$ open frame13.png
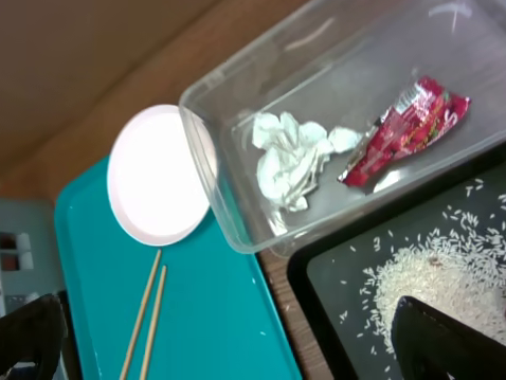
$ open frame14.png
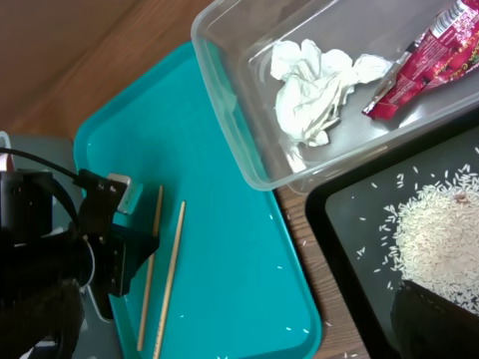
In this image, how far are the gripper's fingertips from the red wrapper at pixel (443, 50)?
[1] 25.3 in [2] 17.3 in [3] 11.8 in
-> [3]
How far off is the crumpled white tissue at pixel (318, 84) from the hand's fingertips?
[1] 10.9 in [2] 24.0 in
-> [1]
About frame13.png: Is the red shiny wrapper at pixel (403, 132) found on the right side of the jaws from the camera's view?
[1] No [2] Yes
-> [2]
